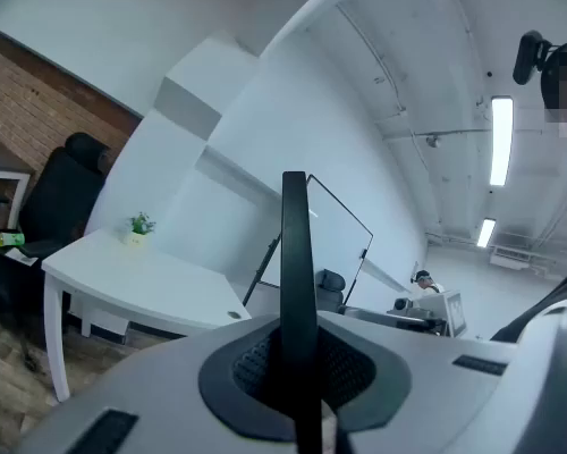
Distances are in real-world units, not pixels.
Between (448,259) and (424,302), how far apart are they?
5.22m

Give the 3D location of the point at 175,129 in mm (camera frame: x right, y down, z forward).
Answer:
(-648, -574, 853)

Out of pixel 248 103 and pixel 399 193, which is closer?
pixel 248 103

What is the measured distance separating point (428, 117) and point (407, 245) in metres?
2.50

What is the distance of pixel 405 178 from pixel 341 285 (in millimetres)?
2385

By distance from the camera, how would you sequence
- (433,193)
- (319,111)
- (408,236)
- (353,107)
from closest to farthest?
(319,111), (353,107), (433,193), (408,236)

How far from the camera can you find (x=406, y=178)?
8.296ft

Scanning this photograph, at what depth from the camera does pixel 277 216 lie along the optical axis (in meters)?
1.51

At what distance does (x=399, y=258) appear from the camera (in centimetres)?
286.3

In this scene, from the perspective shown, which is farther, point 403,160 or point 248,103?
point 403,160

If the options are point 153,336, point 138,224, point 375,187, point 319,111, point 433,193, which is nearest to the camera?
point 138,224

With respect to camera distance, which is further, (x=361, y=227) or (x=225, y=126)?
(x=361, y=227)

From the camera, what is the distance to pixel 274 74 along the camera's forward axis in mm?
1132

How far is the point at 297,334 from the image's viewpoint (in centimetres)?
7.5

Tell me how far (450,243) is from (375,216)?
325.2 centimetres

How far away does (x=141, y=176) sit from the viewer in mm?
802

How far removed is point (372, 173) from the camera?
78.23 inches

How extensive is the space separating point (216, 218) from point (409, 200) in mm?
3345

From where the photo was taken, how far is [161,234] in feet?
3.45

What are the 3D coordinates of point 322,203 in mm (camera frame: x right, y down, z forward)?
(322, -193, 1378)

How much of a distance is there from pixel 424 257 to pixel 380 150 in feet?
12.40

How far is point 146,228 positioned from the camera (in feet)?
2.51

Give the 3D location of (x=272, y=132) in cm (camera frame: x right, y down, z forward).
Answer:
(-8.9, -72.8, 121.8)
